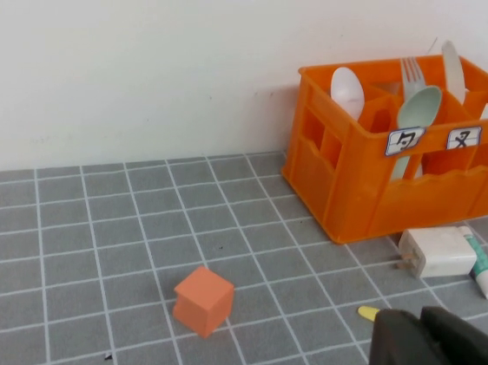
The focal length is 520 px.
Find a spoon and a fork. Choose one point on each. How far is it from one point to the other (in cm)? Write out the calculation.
Spoon: pixel (346, 91), depth ≈ 52.1 cm
Fork: pixel (412, 73), depth ≈ 56.3 cm
Gap in the image plane ≈ 8.6 cm
Depth gap = 56.3 − 52.1 = 4.2 cm
Straight-line distance = √(gap in the image plane² + depth gap²) = √(8.6² + 4.2²) = 9.6 cm
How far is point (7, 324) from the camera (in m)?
0.450
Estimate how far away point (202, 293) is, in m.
0.442
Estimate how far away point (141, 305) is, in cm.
47.7
